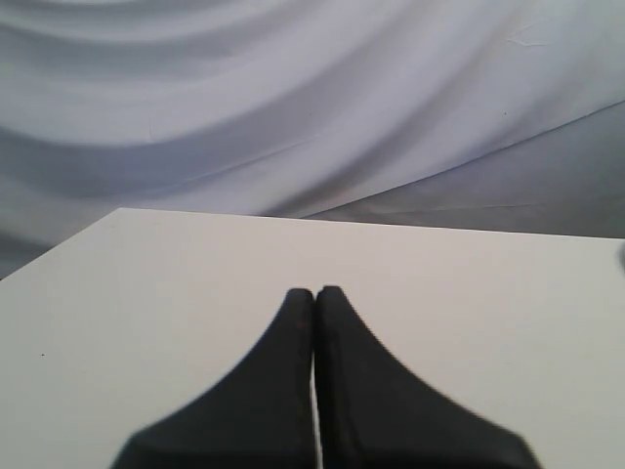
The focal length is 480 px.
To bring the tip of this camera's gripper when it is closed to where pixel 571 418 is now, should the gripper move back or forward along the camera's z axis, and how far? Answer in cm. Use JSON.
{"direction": "forward", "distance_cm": 22.9}

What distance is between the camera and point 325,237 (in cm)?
61.9

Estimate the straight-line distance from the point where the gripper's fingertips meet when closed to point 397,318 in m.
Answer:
0.359

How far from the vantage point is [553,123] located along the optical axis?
3.504 feet

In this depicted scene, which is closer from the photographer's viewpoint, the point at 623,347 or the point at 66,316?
the point at 623,347

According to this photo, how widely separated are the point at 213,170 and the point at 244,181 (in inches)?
2.92

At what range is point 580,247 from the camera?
0.552m

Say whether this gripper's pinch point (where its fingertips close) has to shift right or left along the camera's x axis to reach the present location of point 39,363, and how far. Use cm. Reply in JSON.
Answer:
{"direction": "left", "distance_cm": 23.8}

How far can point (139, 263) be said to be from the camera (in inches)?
23.18

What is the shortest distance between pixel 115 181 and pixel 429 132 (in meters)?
0.703

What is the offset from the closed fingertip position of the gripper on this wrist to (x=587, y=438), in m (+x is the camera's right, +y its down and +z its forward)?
(0.189, 0.123, 0.214)

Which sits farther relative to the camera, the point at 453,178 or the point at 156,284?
the point at 453,178

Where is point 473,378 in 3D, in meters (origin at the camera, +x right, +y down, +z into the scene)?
(0.128, 0.131, 0.383)

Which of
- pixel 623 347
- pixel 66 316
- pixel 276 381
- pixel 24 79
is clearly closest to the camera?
pixel 276 381

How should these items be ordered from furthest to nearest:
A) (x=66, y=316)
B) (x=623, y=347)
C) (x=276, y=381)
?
(x=66, y=316) → (x=623, y=347) → (x=276, y=381)

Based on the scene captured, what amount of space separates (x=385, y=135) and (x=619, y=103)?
497 millimetres

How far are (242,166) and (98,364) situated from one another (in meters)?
0.708

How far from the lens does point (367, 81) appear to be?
1.019m

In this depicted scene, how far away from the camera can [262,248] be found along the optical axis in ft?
1.979

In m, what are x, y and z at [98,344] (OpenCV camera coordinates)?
(-0.197, 0.122, 0.449)

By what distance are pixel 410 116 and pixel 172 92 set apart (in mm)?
511

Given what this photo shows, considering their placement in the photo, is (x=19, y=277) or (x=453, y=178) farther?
(x=453, y=178)

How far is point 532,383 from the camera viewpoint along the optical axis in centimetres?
37.8

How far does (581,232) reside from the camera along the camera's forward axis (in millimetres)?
1156

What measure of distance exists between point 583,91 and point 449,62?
29.5 centimetres

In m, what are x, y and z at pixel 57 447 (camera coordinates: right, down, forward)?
(-0.177, 0.164, 0.339)

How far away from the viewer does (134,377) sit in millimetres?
405
